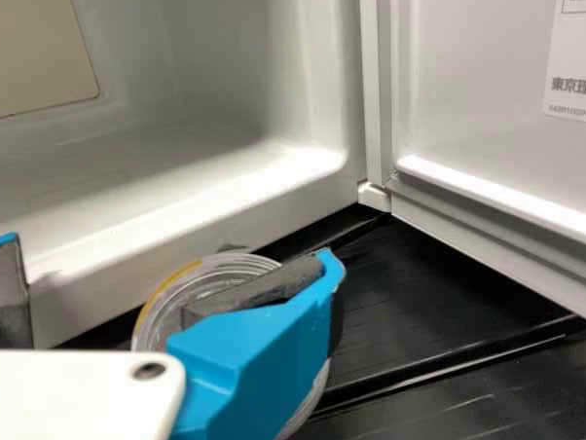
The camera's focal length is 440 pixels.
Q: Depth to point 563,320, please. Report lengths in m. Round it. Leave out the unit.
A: 0.24
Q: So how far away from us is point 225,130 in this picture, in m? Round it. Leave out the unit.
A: 0.42
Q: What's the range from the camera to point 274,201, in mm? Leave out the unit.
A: 283
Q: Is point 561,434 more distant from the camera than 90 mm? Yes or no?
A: Yes
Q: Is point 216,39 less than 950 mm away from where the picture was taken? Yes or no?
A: Yes
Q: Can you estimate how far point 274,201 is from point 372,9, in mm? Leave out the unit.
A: 126
